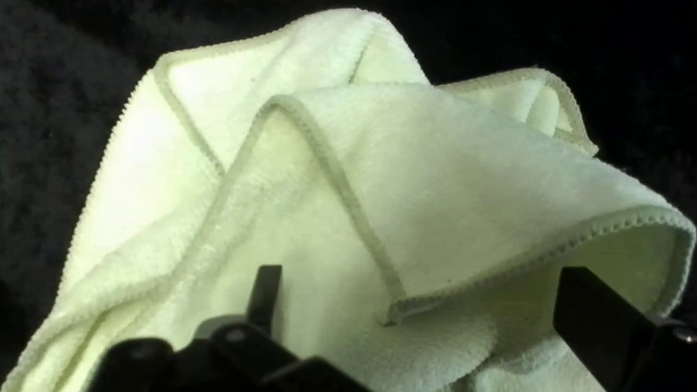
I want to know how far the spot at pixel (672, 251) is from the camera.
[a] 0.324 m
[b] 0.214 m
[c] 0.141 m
[c] 0.141 m
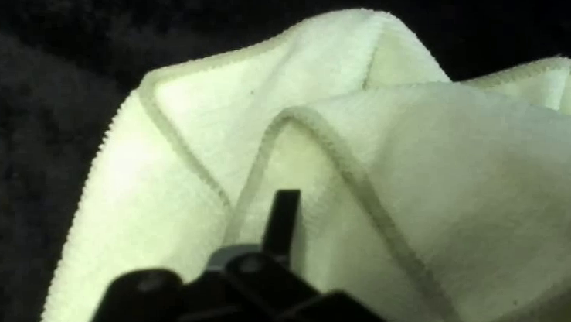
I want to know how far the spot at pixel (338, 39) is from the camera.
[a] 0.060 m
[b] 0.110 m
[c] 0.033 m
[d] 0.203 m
[d] 0.203 m
